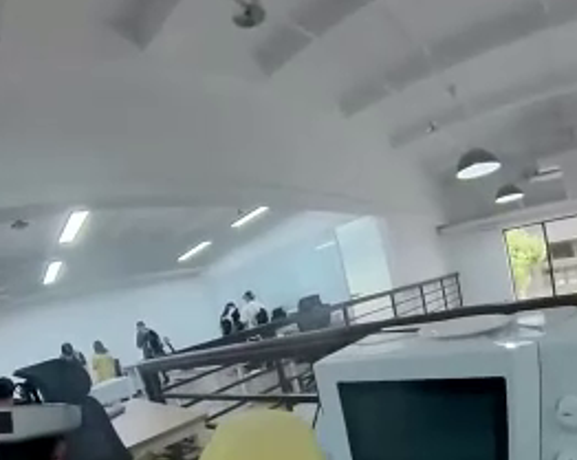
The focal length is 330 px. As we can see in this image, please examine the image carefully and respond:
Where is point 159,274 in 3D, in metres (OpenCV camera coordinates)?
(-2.665, 0.793, 6.700)

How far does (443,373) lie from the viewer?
390mm

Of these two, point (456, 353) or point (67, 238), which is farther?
point (67, 238)

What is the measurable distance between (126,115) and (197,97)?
0.78 meters

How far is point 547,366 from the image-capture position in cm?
30.8

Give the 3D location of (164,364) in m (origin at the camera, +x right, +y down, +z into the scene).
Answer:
(-0.726, 0.730, 1.724)

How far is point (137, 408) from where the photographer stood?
1.67 meters

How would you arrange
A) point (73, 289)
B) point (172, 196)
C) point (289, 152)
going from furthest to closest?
point (73, 289) → point (289, 152) → point (172, 196)

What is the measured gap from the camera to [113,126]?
2429mm

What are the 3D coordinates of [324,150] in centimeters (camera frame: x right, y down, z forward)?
(45.2, -101.1, 445.4)

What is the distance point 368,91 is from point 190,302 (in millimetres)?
5057

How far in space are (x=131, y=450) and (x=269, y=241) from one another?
5752 millimetres

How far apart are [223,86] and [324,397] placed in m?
3.48

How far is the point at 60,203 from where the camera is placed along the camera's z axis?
6.464 ft

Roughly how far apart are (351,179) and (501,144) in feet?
11.14

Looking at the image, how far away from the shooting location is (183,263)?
697.4 centimetres

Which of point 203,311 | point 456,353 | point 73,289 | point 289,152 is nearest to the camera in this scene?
point 456,353

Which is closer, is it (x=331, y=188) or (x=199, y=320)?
(x=331, y=188)

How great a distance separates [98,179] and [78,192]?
0.593 ft

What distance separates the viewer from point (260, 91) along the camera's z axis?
12.694 feet

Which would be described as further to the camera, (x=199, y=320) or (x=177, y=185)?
(x=199, y=320)

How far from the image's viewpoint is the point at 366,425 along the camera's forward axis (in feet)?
1.51

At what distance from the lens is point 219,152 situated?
310.6cm
